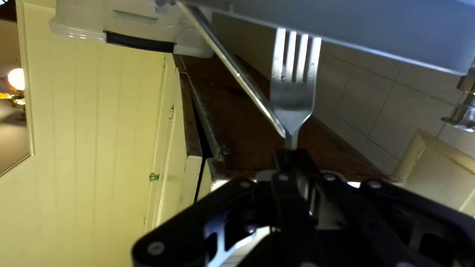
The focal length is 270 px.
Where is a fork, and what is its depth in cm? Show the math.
Location: (292, 82)
Opposite edges: (270, 87), (315, 91)
Size in the image = √((315 - 270)² + (91 - 87)²) = 45 px
Real size ≈ 2.7 cm
Depth = focal length × real size / size in the image = 270 × 2.7 / 45 = 16.2 cm
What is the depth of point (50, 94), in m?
1.079
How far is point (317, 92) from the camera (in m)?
0.633
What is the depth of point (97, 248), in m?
1.504
